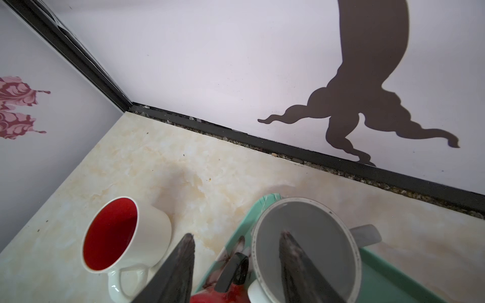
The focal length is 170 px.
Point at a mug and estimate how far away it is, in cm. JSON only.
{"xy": [123, 226], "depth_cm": 26.3}
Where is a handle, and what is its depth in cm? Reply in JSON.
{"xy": [115, 283], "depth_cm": 20.3}
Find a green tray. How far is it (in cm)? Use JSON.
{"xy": [386, 286], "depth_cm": 18.5}
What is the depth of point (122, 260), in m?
0.20
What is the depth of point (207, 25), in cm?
23.3
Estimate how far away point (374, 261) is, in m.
0.19
